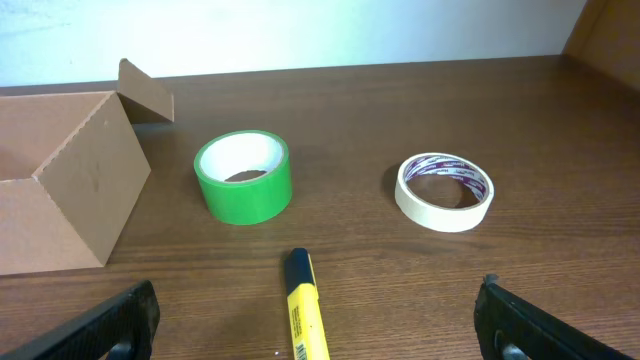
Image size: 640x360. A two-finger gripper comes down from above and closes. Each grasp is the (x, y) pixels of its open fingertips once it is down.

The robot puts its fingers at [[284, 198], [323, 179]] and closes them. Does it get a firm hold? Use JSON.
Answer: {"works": false, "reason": "finger_hits_object"}

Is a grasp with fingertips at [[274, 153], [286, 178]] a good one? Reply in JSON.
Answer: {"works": false, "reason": "finger_hits_object"}

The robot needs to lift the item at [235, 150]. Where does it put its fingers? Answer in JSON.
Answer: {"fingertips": [[182, 185], [234, 178]]}

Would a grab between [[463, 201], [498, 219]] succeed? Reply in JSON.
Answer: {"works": true}

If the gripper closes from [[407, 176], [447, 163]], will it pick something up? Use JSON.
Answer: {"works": false, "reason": "finger_hits_object"}

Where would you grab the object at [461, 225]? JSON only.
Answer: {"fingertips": [[387, 180], [417, 189]]}

